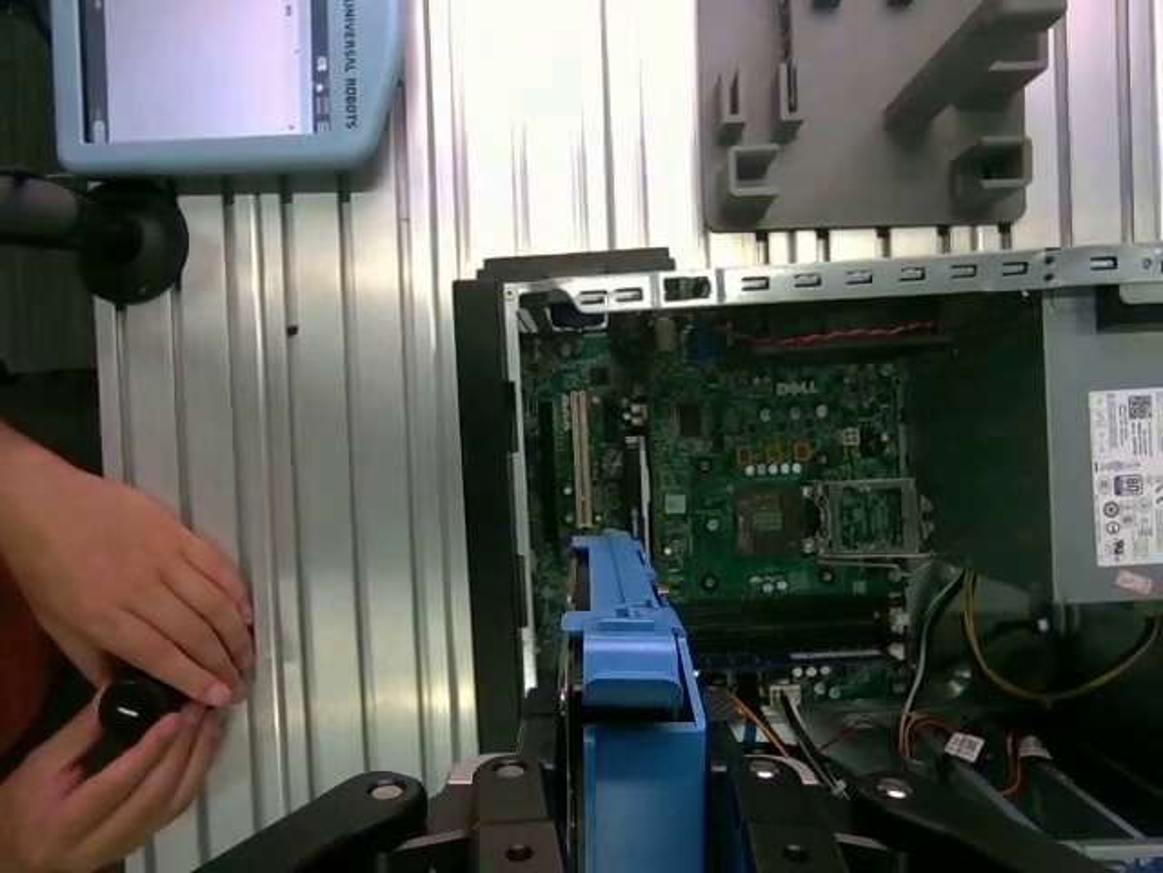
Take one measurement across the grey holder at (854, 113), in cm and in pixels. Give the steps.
Actual size ≈ 20.8 cm
Edges: (702, 115), (1023, 115)
Apparent size = 1023 - 702 = 321 px
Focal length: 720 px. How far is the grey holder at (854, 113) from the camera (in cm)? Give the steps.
Distance = focal length * actual size / apparent size = 720 * 20.8 / 321 = 46.7 cm
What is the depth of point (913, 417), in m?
0.454
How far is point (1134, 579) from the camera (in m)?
0.316
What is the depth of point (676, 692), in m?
0.123
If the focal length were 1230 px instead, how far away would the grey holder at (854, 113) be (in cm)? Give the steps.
Distance = focal length * actual size / apparent size = 1230 * 20.8 / 321 = 79.7 cm
